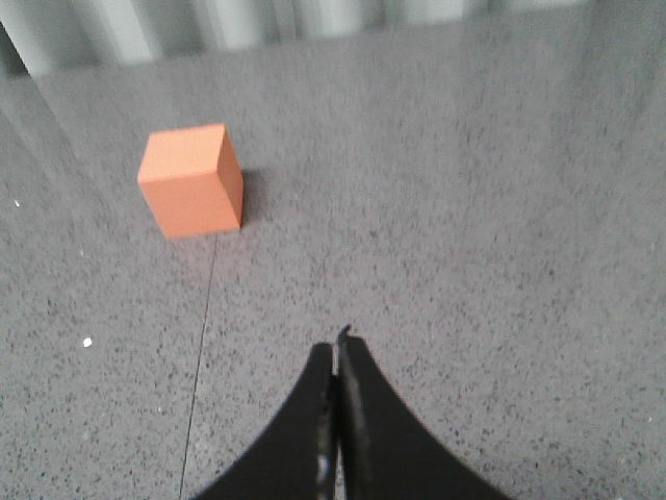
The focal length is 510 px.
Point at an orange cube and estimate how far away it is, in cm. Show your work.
Pixel: (193, 180)
Opposite edges: (183, 128), (198, 234)
Size in the image = sqrt((198 - 183)**2 + (234 - 128)**2) = 107 px
Physical size ~ 8.5 cm
Depth = focal length * physical size / size in the image = 510 * 8.5 / 107 = 40.5 cm
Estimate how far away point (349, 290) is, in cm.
35.7
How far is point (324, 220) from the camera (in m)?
0.41
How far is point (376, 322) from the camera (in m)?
0.34
